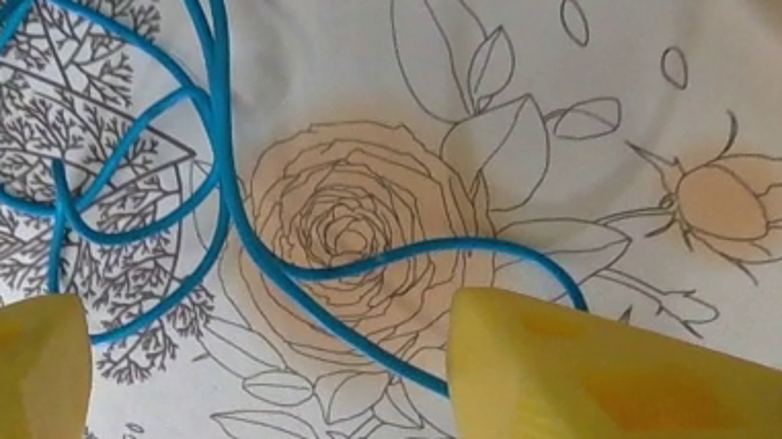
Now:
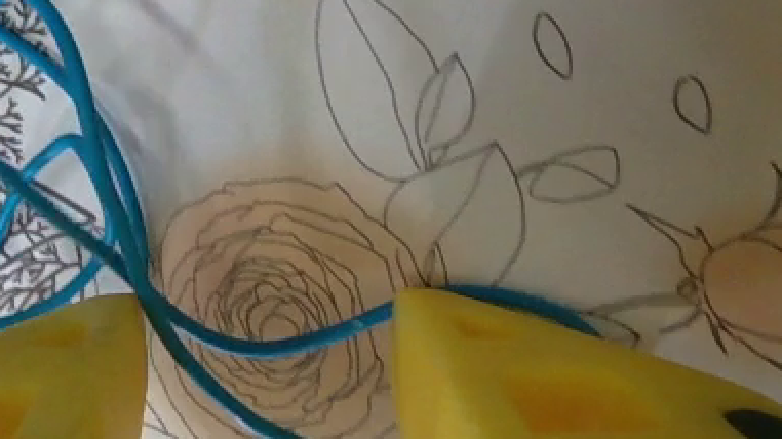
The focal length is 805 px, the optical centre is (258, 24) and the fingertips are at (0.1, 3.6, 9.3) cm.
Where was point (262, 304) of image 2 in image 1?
[337, 222]
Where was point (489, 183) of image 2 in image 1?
[523, 125]
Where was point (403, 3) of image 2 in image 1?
out of view
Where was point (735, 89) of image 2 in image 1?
[705, 56]
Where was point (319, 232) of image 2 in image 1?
[387, 163]
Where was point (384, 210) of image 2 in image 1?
[440, 145]
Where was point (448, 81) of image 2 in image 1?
[494, 46]
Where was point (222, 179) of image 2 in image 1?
[308, 121]
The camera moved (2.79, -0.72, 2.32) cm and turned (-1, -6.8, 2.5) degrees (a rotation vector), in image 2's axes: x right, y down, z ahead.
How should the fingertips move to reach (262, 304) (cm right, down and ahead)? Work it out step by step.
Match in image 1: (337, 222)
Lens distortion: small
Without the rotation = (337, 222) rotated by (1, 6.8, -2.5) degrees = (443, 205)
Disparity in x = 443 - 262 = 181 px
Pixels from centre = 443 - 258 = 185 px
Depth = (focal length × move right - pixels from centre × move ahead) / disparity = (805 × 2.79 - 185 × 2.32) / 181 = (2245.95 - 429.2) / 181 = 1816.75 / 181 = 10.0 cm
Right of the camera = (x - centre x) × depth / focal length = (262 - 258) × 10.0 / 805 = 0.0 cm
Down from the camera = (y - centre y) × depth / focal length = (304 - 24) × 10.0 / 805 = 3.5 cm
From the fingertips = (right, down, depth) - fingertips = (0.0, 3.5, 10.0) - (0.1, 3.6, 9.3) = (-0.1, -0.1, 0.7) cm
Would the fingertips close on that exact spot? maybe
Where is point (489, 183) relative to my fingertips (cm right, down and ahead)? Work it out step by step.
Match in image 1: (523, 125)
Lens distortion: small
Without the rotation = (523, 125) rotated by (1, 6.8, -2.5) degrees = (637, 101)
Disparity in x = 637 - 489 = 148 px
Pixels from centre = 637 - 258 = 379 px
Depth = (focal length × move right - pixels from centre × move ahead) / disparity = (805 × 2.79 - 379 × 2.32) / 148 = (2245.95 - 879.28) / 148 = 1366.67 / 148 = 9.2 cm
Right of the camera = (x - centre x) × depth / focal length = (489 - 258) × 9.2 / 805 = 2.6 cm
Down from the camera = (y - centre y) × depth / focal length = (183 - 24) × 9.2 / 805 = 1.8 cm
From the fingertips = (right, down, depth) - fingertips = (2.6, 1.8, 9.2) - (0.1, 3.6, 9.3) = (2.5, -1.8, -0.1) cm
Would the fingertips close on that exact spot? maybe
